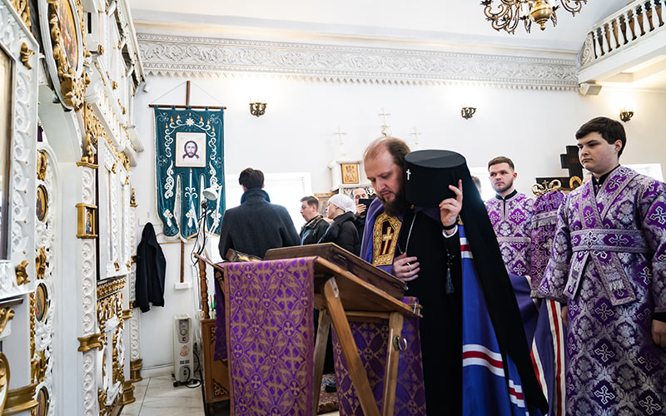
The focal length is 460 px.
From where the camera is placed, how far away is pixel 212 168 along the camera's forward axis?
6605 millimetres

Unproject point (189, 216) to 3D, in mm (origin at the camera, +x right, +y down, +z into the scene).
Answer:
(-1991, 121, 6367)

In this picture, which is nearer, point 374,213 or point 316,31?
point 374,213

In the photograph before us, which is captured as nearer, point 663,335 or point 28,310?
point 28,310

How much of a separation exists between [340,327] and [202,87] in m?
6.18

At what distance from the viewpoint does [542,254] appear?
12.6 ft

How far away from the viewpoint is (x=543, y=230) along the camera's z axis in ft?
12.6

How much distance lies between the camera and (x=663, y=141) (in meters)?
8.85

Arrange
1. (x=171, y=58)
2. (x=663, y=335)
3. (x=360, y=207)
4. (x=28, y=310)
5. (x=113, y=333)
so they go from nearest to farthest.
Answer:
(x=28, y=310) < (x=663, y=335) < (x=113, y=333) < (x=360, y=207) < (x=171, y=58)

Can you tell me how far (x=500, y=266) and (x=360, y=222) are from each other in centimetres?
300

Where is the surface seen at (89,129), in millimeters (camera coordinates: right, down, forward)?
(-1572, -508, 2965)

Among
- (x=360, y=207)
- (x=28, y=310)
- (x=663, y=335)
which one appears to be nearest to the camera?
(x=28, y=310)

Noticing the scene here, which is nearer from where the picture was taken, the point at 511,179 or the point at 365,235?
the point at 365,235

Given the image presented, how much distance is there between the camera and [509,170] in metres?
4.14

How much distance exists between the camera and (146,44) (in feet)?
21.9

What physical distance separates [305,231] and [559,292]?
301 centimetres

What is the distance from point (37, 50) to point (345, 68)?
6.14 m

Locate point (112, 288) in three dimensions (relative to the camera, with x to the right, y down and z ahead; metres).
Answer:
(-1.79, 0.65, 3.72)

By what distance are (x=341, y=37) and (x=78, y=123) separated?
18.2ft

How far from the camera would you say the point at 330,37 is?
7.46 meters

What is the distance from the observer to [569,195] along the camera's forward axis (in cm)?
273

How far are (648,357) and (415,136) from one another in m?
5.68

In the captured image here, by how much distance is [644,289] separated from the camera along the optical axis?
2.26m
